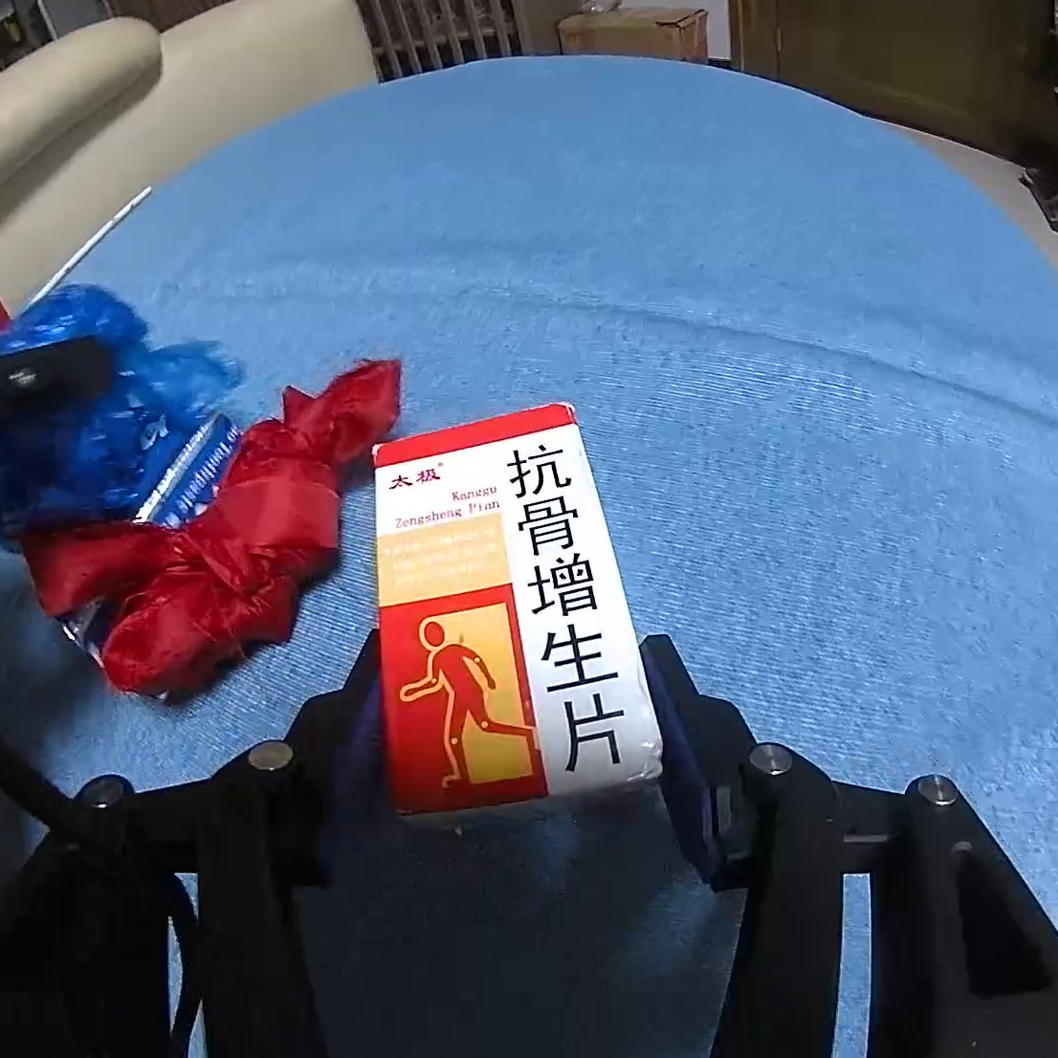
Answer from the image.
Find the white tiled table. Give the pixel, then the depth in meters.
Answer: I'd need a view that shows the white tiled table, and this one doesn't.
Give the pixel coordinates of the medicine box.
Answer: 514,609
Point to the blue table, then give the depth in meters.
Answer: 791,389, 0.180 m
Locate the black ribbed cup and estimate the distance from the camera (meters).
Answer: I don't see the black ribbed cup anywhere in the frame.
